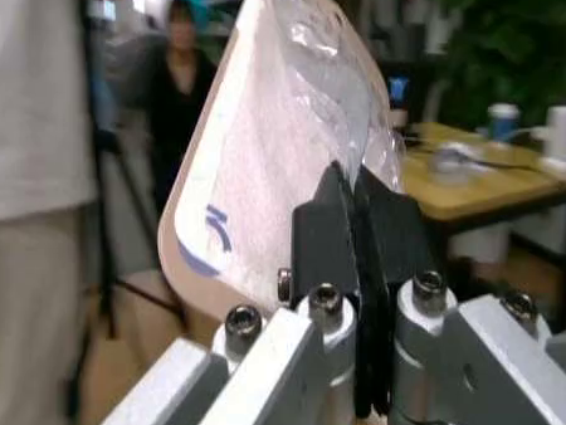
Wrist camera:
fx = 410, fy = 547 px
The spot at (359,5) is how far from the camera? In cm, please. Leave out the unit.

343.2

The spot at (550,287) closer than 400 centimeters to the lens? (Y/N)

Y

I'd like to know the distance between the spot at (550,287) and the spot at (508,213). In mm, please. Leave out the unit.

1457

